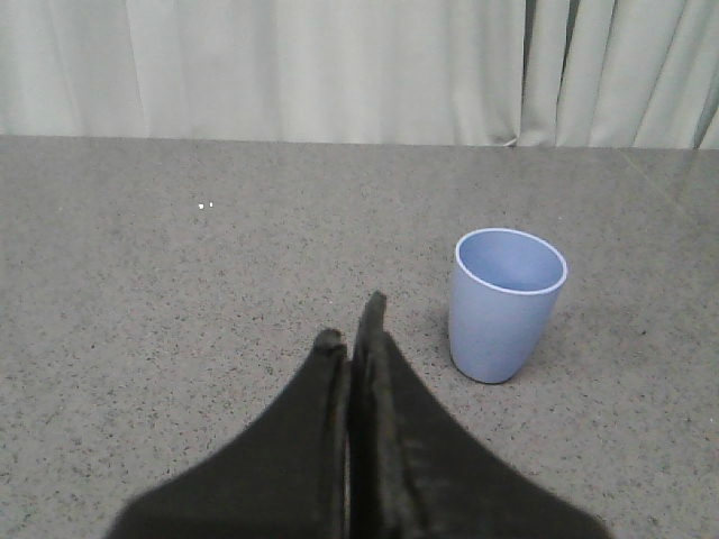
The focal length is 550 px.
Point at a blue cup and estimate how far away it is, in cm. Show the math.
Pixel: (510, 275)
Endpoints: (497, 382), (515, 230)
Apparent span = √((515 − 497)² + (382 − 230)²) = 153 px
Real span ≈ 11.8 cm
Depth = focal length × real span ÷ apparent span = 550 × 11.8 ÷ 153 = 42.4 cm
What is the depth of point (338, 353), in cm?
10.5
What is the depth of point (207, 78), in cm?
71.9
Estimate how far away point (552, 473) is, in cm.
37.4
